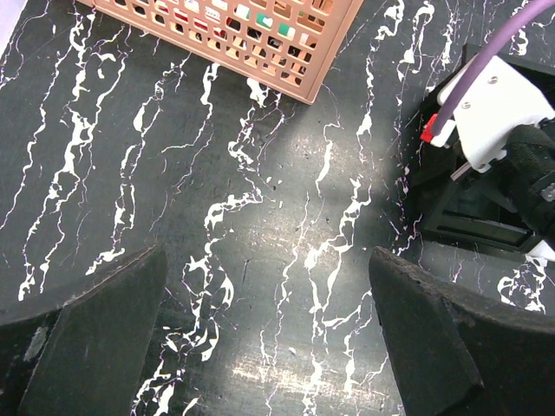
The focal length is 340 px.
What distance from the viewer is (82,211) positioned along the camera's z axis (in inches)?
12.72

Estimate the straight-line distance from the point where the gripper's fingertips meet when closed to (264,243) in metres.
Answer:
0.191

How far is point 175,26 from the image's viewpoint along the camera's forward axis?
35.0 cm

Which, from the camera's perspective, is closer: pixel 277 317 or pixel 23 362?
pixel 23 362

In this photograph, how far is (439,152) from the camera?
34.3 centimetres

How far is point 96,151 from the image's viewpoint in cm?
33.5

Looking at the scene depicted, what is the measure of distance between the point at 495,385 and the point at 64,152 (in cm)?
37.4

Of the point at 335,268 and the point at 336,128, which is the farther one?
the point at 336,128

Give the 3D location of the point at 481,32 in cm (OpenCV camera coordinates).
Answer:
(26.6, -22.5, 42.4)

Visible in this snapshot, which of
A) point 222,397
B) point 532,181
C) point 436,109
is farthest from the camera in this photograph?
point 436,109

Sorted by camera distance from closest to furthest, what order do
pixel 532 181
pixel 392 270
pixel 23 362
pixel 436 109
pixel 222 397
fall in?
pixel 23 362 → pixel 392 270 → pixel 532 181 → pixel 222 397 → pixel 436 109

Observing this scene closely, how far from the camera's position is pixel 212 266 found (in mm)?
329

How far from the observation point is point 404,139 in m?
0.382

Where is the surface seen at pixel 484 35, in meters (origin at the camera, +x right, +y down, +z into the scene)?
(0.269, -0.220, 0.424)

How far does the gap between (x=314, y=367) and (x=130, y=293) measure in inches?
10.27

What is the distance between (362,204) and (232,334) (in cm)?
18.6

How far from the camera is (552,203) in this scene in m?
0.226

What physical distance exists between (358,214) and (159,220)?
0.663 ft

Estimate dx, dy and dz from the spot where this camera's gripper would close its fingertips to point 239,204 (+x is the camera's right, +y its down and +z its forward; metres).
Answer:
(-0.030, -0.025, 0.195)

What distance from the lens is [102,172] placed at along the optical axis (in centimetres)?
33.2

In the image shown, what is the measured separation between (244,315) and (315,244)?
9.8cm

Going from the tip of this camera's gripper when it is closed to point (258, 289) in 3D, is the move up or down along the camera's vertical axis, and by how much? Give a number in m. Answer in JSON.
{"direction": "down", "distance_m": 0.058}

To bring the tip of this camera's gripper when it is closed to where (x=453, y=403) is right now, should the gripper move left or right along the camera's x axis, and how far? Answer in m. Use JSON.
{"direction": "right", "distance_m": 0.045}

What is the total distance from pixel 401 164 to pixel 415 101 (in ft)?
0.264

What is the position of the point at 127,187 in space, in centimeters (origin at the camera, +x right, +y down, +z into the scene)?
(-14.2, -2.2, 33.3)

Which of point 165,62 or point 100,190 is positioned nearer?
point 100,190

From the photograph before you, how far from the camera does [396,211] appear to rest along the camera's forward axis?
364 millimetres
